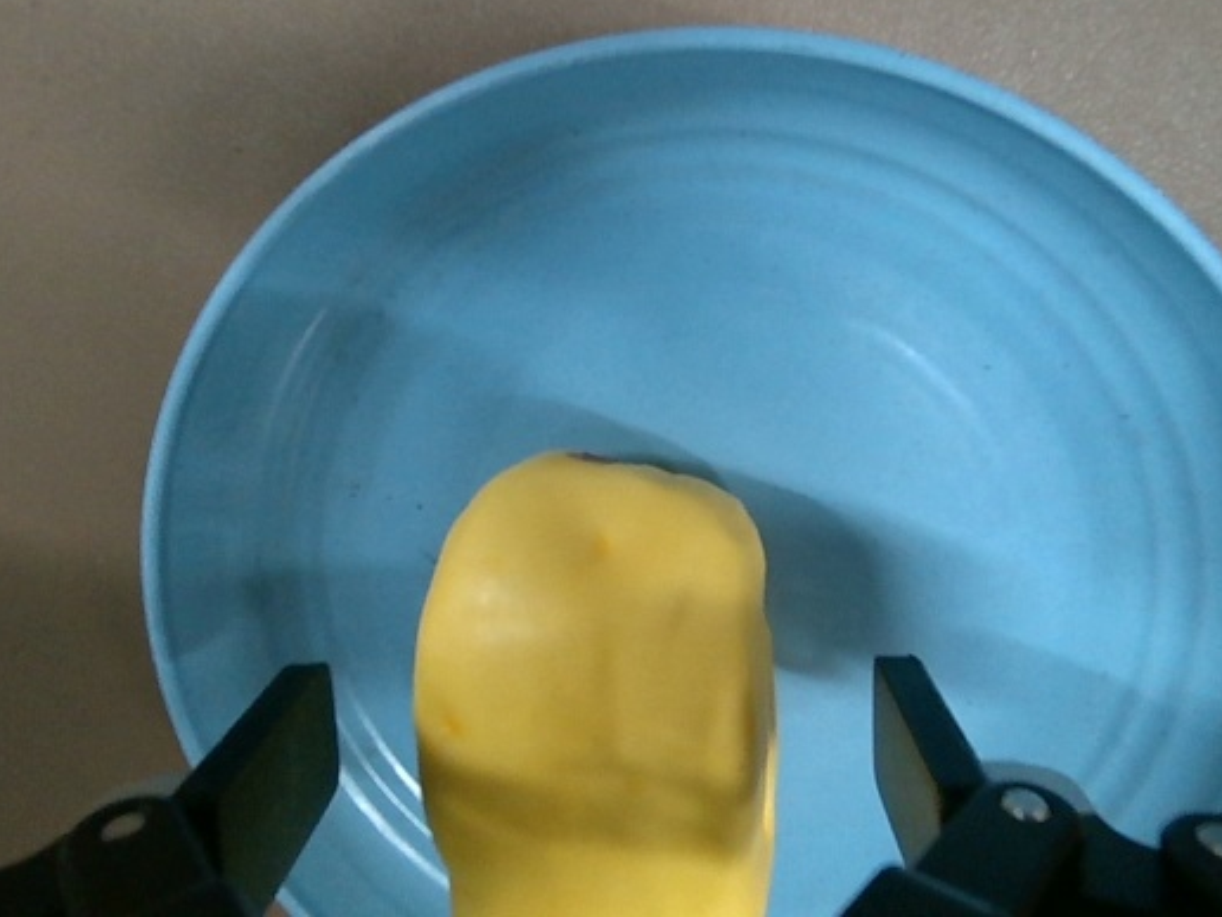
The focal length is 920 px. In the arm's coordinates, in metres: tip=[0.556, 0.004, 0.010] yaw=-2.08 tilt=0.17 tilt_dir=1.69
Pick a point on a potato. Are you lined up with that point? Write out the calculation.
Potato: at (600, 683)
Where the gripper would land: (606, 685)
Offset right in the image ≈ 0.006 m
Offset up in the image ≈ 0.020 m
Image right, in the arm's axes = (cos(yaw), sin(yaw)) = (cos(-2.08), sin(-2.08)) = (-0.487, -0.873)
Image up, in the arm's axes = (-sin(yaw), cos(yaw)) = (0.873, -0.487)
Move = offset right · image right + offset up · image up = 0.006 · (-0.487, -0.873) + 0.020 · (0.873, -0.487) = (0.015, -0.015) m
New position = tip + move = (0.556, 0.004) + (0.015, -0.015) = (0.571, -0.011) m
Length of the move = √(0.015² + (-0.015)²) = 0.021 m
Lined up (within 0.02 m)? 0.021 ≥ 0.02, so no
